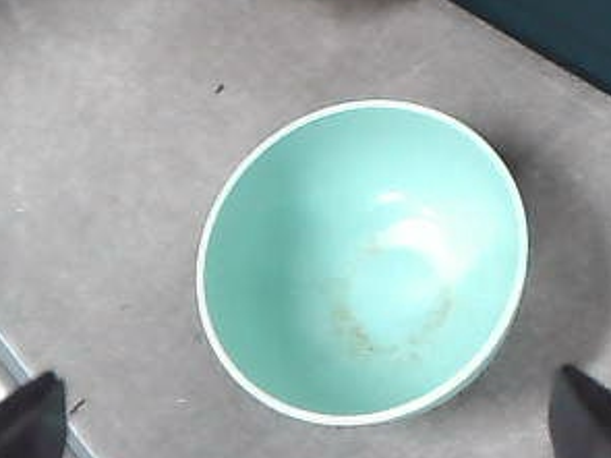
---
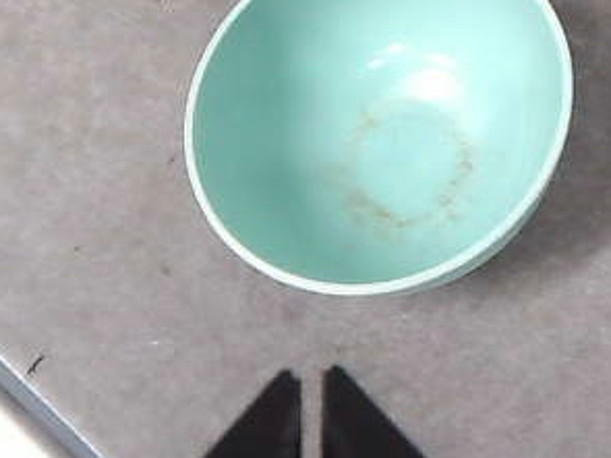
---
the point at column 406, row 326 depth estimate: 30.9 centimeters
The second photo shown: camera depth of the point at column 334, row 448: 10.1 centimeters
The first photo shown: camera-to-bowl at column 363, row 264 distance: 38.0 centimeters
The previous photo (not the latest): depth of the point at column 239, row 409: 37.9 centimeters
